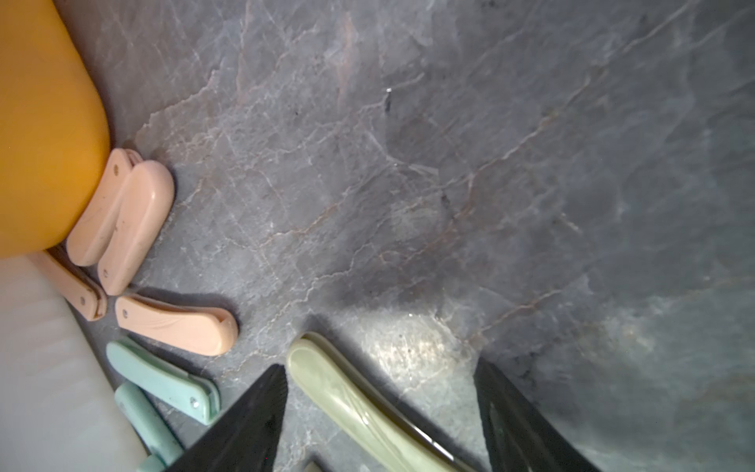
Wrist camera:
[request] Check whether the end effector's approach axis comes within 10 mm of the olive knife at <351, 408>.
[reply] no
